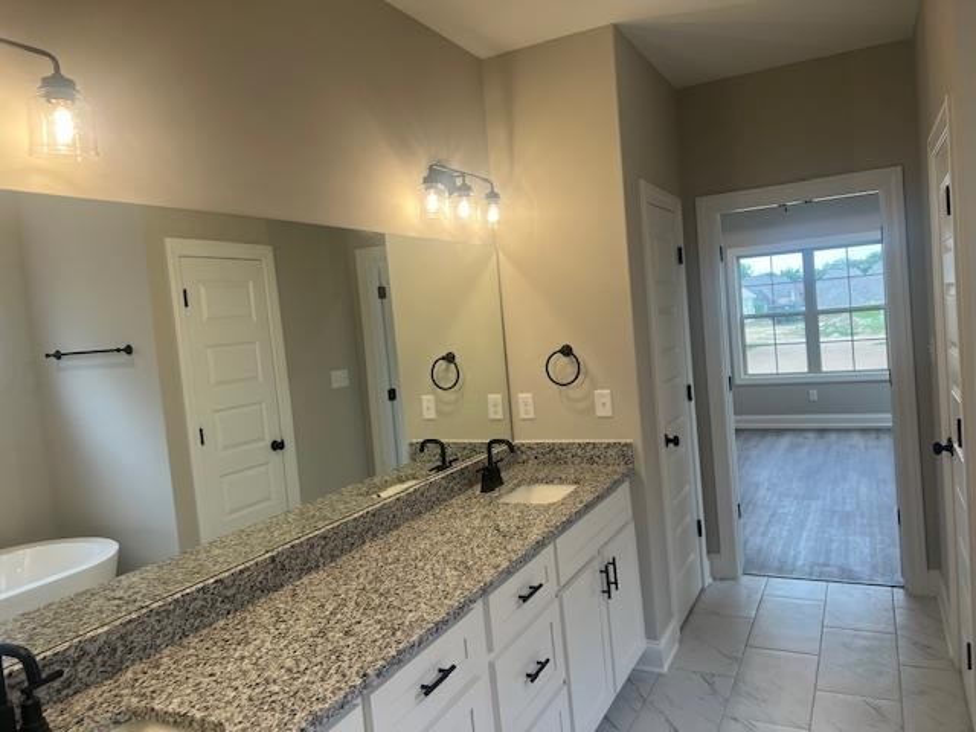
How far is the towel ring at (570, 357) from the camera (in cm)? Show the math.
Edges: (564, 343), (564, 387)
Physical size ~ 18.6 cm
Size in pixels = 387 - 343 = 44 px
Focal length ~ 730 px
Depth = focal length * physical size / size in pixels = 730 * 18.6 / 44 = 308.6 cm
